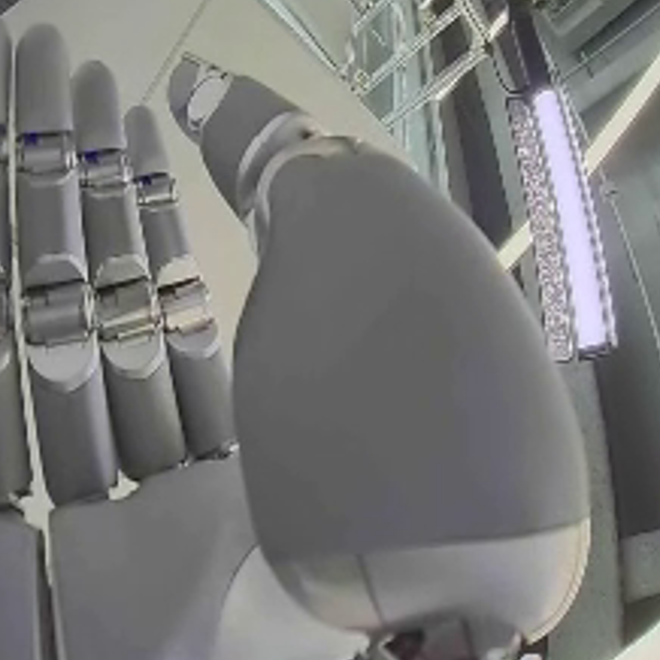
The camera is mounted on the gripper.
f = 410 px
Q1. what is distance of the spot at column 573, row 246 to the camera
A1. 59.0 centimetres

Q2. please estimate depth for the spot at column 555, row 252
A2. 60.9 centimetres

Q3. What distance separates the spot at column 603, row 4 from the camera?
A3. 250.4 centimetres

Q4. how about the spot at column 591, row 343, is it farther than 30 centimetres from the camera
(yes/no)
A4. Yes

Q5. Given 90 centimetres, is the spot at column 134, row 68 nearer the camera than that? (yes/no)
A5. No

